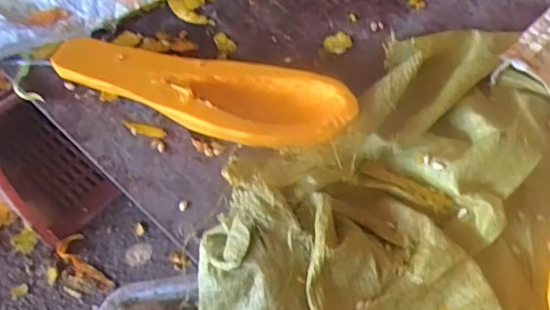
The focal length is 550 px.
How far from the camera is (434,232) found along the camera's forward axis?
1.800ft

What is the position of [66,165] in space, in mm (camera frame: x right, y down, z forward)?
(-391, 20, 1033)

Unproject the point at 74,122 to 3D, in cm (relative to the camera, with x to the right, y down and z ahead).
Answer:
(-23.6, -3.8, 64.7)

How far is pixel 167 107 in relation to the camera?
1.975 feet

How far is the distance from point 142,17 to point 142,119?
0.544 ft

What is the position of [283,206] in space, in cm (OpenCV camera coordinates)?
(0.8, 5.0, 53.9)

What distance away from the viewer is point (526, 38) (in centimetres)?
70.2

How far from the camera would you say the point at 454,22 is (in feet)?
2.433

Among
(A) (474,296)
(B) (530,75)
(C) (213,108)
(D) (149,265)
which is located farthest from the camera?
(D) (149,265)

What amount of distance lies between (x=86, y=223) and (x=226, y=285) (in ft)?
1.787

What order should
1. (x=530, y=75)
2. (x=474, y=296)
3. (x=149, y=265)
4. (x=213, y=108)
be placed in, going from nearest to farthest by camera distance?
(x=474, y=296)
(x=213, y=108)
(x=530, y=75)
(x=149, y=265)

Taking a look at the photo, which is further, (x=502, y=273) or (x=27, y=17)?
(x=27, y=17)

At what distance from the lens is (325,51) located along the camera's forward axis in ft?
2.342

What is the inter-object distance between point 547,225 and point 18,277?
796 millimetres

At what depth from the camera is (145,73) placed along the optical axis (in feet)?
2.083

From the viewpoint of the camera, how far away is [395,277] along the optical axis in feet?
1.761

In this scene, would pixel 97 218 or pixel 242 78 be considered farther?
pixel 97 218

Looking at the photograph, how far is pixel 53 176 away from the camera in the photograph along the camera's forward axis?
1.014m

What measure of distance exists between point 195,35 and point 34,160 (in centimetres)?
48.3

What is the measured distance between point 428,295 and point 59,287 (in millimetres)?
642

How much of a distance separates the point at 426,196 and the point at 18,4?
0.577 m

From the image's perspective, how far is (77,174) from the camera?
3.402 feet
